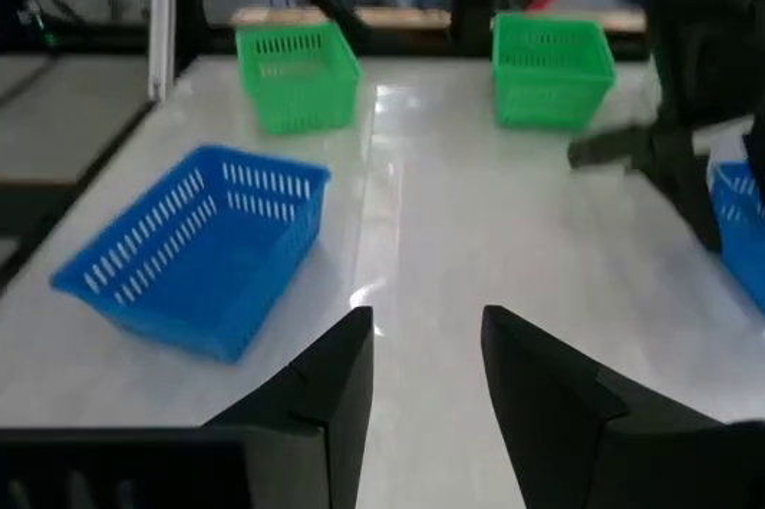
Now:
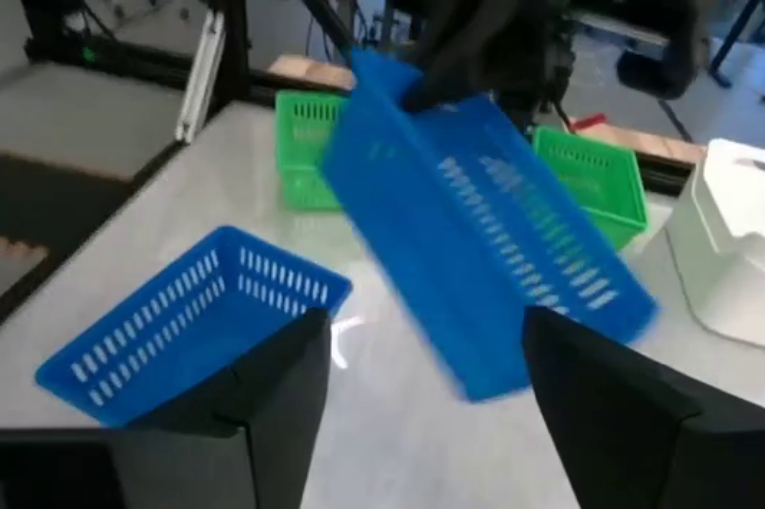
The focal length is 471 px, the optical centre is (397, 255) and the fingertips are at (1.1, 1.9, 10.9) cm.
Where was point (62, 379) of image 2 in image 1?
[79, 282]
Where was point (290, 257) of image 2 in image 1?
[269, 160]
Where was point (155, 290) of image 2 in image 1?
[147, 206]
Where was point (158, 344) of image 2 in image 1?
[162, 260]
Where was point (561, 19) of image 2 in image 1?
out of view
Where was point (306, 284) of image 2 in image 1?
[288, 183]
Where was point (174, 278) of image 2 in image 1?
[163, 195]
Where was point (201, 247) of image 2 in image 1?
[184, 164]
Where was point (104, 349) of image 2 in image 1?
[110, 261]
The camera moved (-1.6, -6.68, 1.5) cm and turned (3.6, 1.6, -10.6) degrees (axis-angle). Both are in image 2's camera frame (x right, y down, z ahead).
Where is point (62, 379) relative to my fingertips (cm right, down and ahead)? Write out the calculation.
Match in image 1: (79, 282)
Lens distortion: small
Corrected for the turn = (79, 282) rotated by (-3.6, -1.6, 10.6) degrees = (57, 251)
Shift in y = 251 - 379 = -128 px
Pixels from centre = 251 - 255 = -4 px
Depth = (focal length * move down - pixels from centre * move ahead) / shift = (471 * (-6.68) - (-4) * 1.5) / (-128) = (-3146.28 - (-6)) / (-128) = -3140.28 / (-128) = 24.5 cm
Right of the camera ≈ -17.7 cm
Down from the camera ≈ 6.6 cm
Offset = (right, down, depth) - fingertips = (-17.7, 6.6, 24.5) - (1.1, 1.9, 10.9) = (-18.8, 4.7, 13.6) cm
If I closed now, would that point be between the fingertips? no
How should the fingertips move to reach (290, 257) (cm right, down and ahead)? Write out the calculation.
Match in image 1: (269, 160)
Lens distortion: small
Corrected for the turn = (269, 160) rotated by (-3.6, -1.6, 10.6) degrees = (273, 167)
Shift in y = 167 - 257 = -90 px
Pixels from centre = 167 - 255 = -88 px
Depth = (focal length * move down - pixels from centre * move ahead) / shift = (471 * (-6.68) - (-88) * 1.5) / (-90) = (-3146.28 - (-132)) / (-90) = -3014.28 / (-90) = 33.5 cm
Right of the camera = (x - centre x) * depth / focal length = (290 - 397) * 33.5 / 471 = -7.6 cm
Down from the camera = (y - centre y) * depth / focal length = (257 - 255) * 33.5 / 471 = 0.1 cm
Offset = (right, down, depth) - fingertips = (-7.6, 0.1, 33.5) - (1.1, 1.9, 10.9) = (-8.7, -1.8, 22.6) cm
If I closed now, would that point be between the fingertips? no
